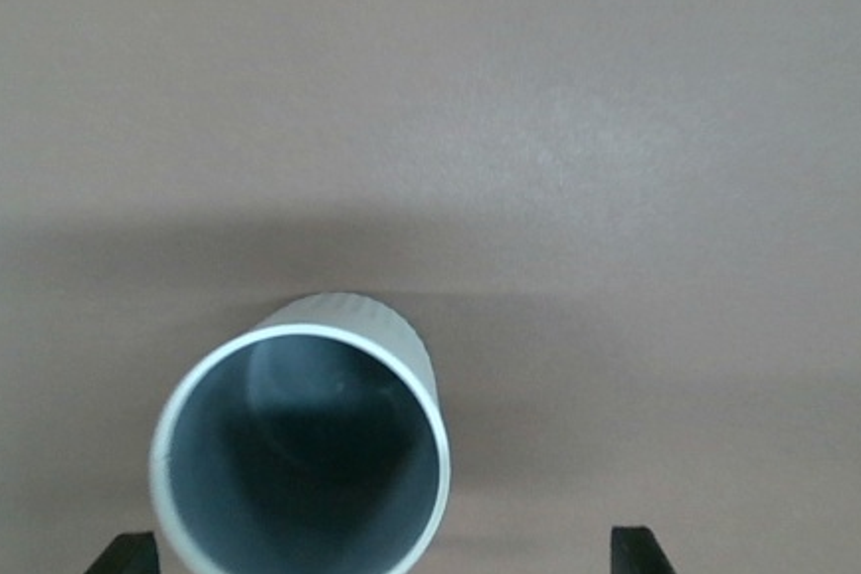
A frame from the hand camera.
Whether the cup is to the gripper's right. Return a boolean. False
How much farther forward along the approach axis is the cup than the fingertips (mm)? 145 mm.
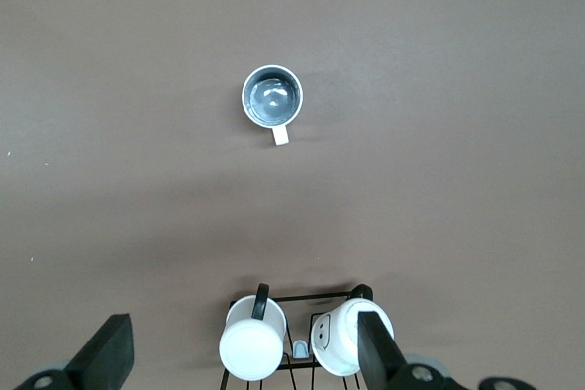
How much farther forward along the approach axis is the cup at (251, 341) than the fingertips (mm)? 317 mm.
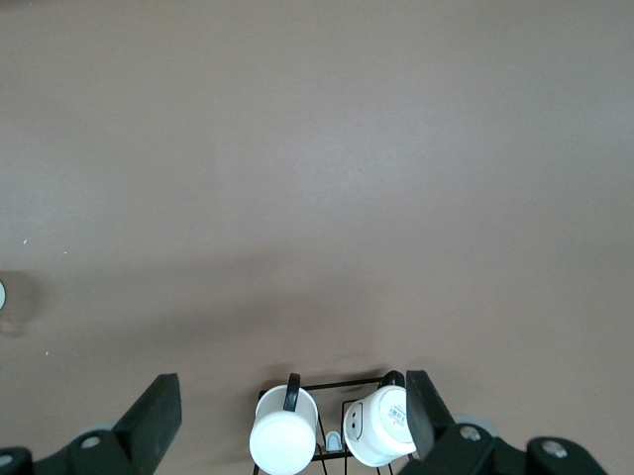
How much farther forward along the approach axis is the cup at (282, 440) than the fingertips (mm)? 297 mm.
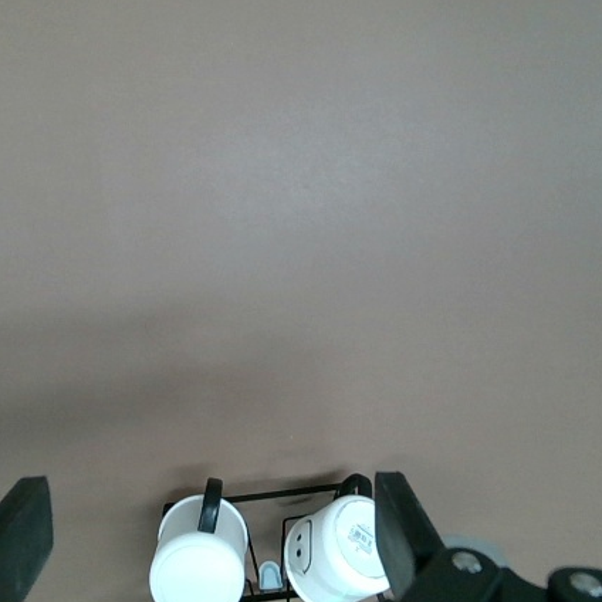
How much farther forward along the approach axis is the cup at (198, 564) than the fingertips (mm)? 297 mm.
